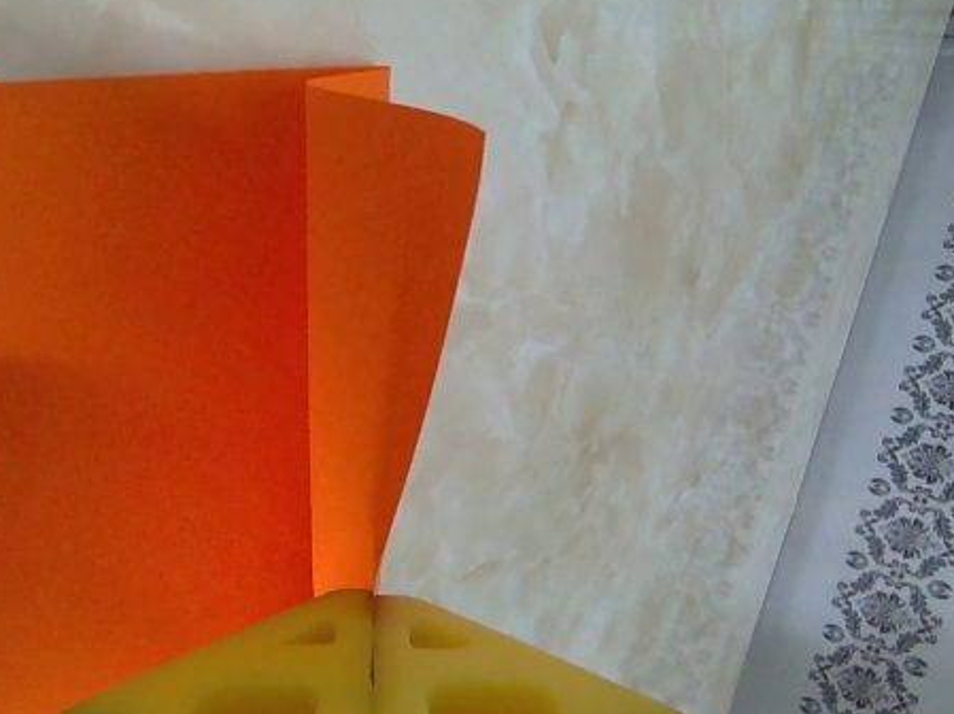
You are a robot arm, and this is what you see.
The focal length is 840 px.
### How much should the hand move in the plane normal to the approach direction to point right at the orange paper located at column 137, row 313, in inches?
left: 1.4 inches / up: 0.8 inches

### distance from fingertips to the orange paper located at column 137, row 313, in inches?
2.3 inches

